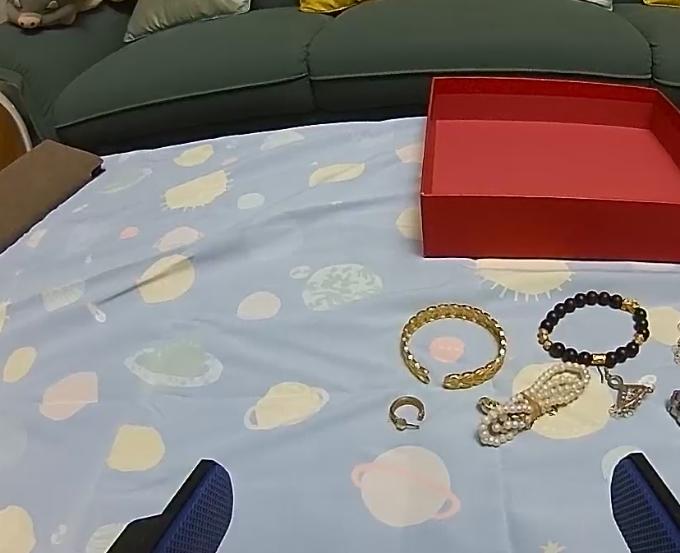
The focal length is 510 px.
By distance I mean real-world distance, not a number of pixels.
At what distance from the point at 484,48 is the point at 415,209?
68.0 cm

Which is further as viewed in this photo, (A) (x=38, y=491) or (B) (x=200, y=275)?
(B) (x=200, y=275)

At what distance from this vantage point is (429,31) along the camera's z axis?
3.052 feet

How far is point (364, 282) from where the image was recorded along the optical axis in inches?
13.00

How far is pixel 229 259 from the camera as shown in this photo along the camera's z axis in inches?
14.70

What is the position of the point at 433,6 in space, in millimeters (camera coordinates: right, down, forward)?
(185, -615, 1022)

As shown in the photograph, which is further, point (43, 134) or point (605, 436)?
point (43, 134)

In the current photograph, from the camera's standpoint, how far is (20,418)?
283 millimetres

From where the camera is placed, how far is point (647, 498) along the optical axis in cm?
8.0

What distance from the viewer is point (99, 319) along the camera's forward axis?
34.5 centimetres

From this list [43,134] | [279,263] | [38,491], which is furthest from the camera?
[43,134]

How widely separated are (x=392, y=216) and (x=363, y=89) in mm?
686

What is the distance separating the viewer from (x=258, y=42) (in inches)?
40.45

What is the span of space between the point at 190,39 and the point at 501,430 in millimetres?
1195

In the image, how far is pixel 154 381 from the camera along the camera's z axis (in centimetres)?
29.0

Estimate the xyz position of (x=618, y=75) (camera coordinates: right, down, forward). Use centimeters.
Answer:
(53.0, -41.7, 84.4)

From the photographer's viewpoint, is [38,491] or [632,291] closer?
[38,491]

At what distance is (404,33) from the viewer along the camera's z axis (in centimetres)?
94.1

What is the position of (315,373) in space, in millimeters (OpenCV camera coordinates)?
(-14, 53, 276)

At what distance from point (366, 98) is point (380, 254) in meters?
0.73

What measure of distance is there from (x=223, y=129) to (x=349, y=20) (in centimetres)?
36.5

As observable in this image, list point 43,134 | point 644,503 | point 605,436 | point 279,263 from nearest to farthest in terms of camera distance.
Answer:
1. point 644,503
2. point 605,436
3. point 279,263
4. point 43,134

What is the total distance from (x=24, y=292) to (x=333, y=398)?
1.051ft
